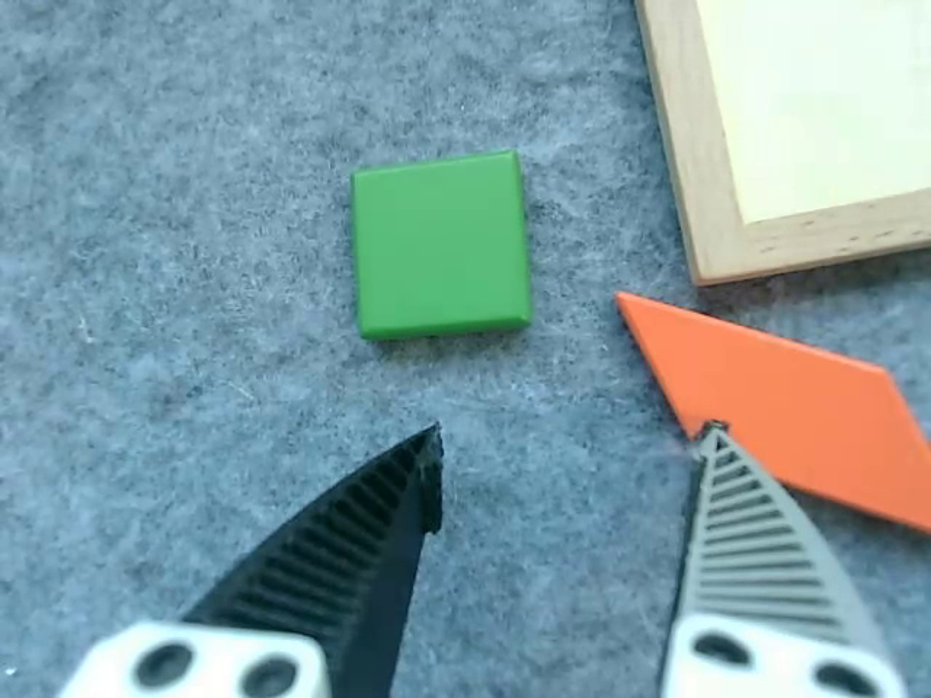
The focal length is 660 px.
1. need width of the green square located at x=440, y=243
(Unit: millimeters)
35
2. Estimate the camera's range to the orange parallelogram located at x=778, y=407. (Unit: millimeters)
118
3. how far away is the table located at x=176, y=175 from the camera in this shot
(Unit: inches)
5.8
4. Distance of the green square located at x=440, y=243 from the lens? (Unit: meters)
0.129
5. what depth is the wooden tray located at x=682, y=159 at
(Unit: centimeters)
12.5
